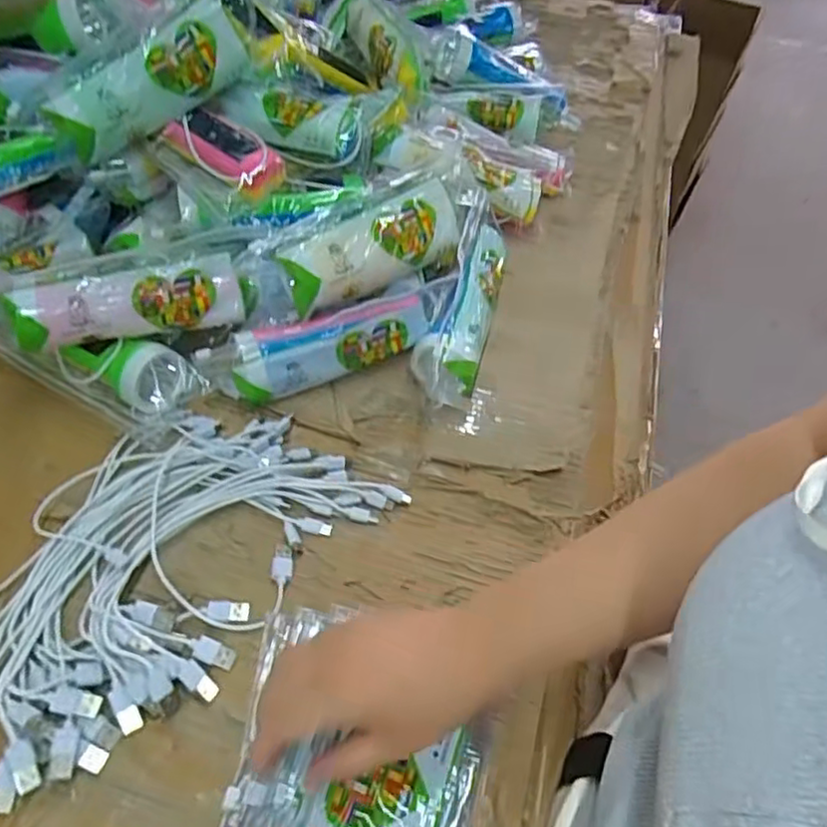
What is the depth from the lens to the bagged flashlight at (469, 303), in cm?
58.5
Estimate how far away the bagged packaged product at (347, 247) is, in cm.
57.3
